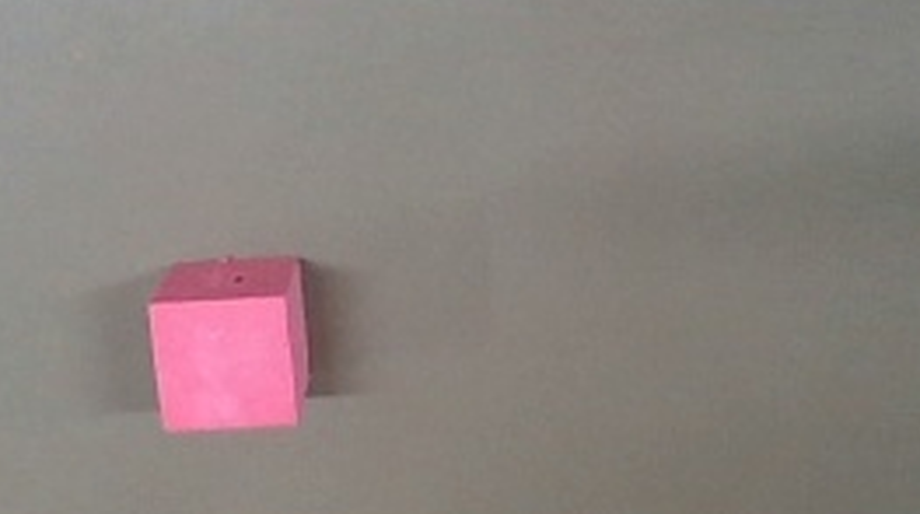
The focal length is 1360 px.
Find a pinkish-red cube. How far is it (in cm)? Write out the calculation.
Position in the image: (229, 347)
Edge pixels: (225, 259), (233, 430)
Size in pixels = sqrt((233 - 225)**2 + (430 - 259)**2) = 171 px
True size ~ 7.7 cm
Depth = focal length * true size / size in pixels = 1360 * 7.7 / 171 = 61.2 cm
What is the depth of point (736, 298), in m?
0.628
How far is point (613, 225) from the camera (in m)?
0.625
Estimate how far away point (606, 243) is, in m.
0.626
